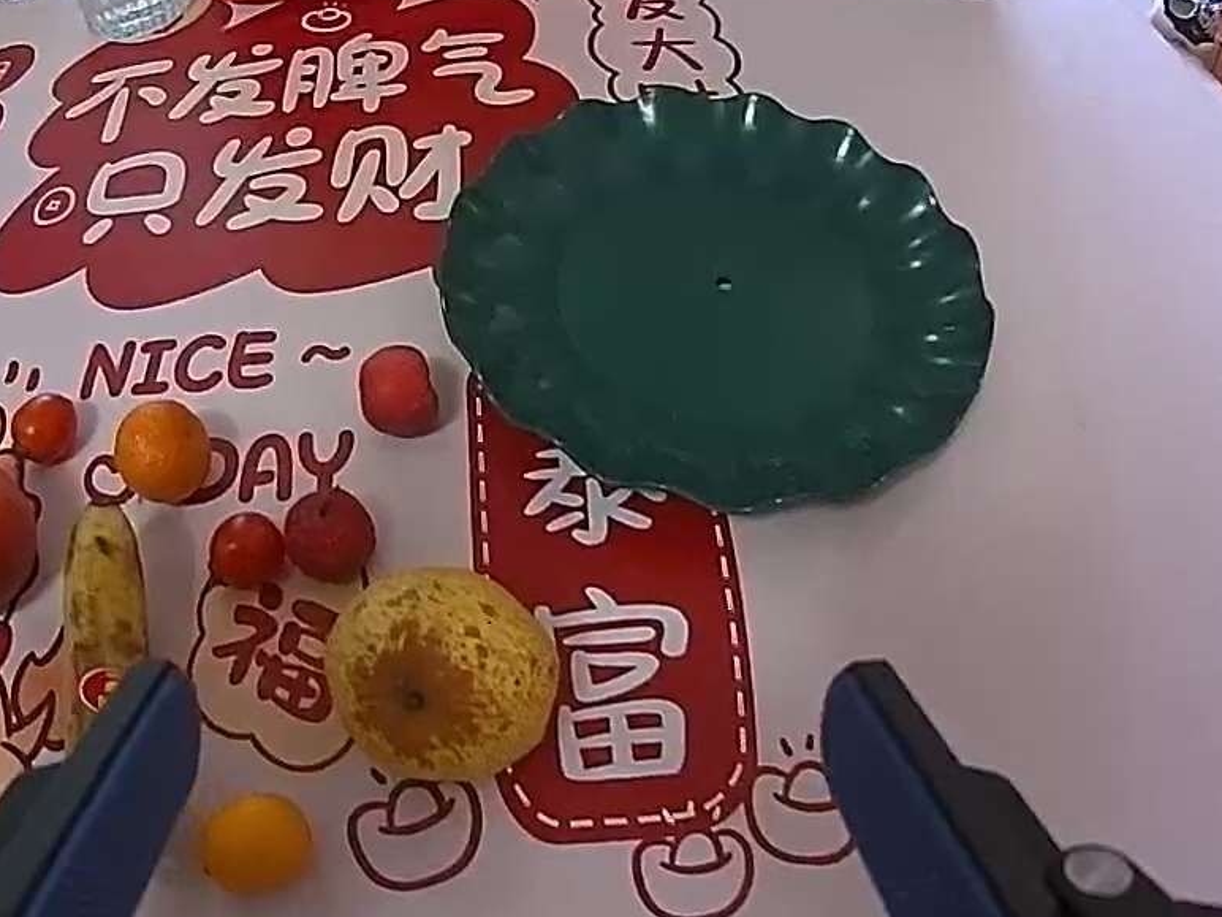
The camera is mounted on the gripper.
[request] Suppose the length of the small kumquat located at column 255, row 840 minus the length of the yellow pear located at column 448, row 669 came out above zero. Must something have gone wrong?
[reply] yes
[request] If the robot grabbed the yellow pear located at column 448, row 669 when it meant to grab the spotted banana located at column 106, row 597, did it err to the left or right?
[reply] right
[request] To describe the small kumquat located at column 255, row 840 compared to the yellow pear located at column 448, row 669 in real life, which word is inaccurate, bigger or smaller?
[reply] bigger
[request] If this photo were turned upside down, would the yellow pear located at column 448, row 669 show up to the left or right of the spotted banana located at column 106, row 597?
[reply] left
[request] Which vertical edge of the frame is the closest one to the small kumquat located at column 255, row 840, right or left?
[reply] left
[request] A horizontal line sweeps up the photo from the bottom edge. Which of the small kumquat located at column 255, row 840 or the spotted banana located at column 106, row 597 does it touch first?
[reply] the small kumquat
